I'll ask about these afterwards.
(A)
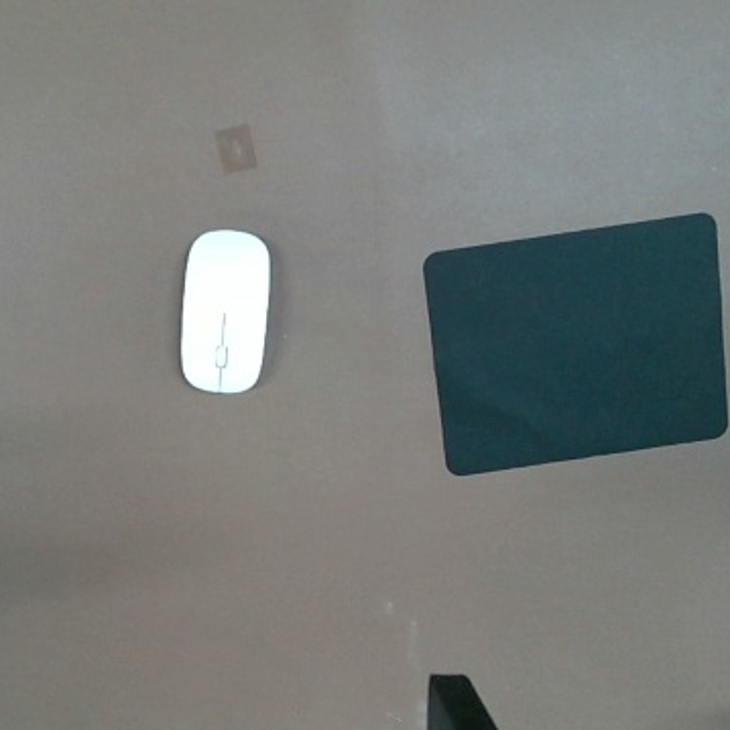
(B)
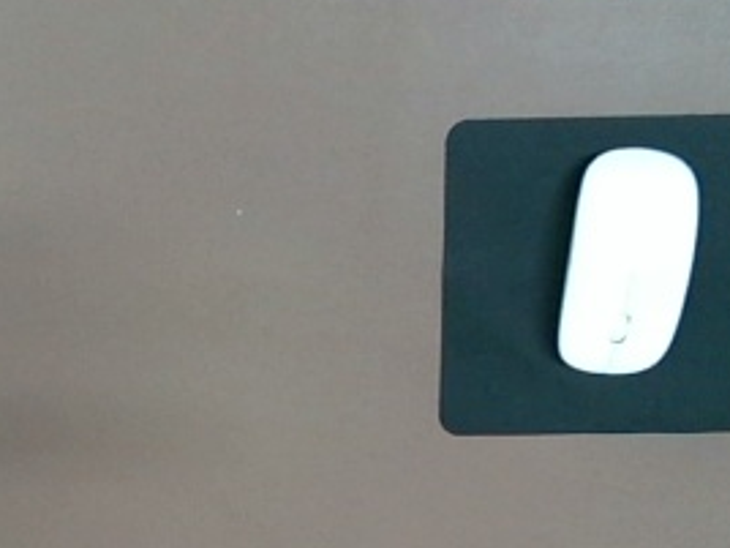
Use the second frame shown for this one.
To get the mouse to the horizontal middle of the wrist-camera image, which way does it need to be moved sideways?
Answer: left
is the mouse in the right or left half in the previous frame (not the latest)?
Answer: left
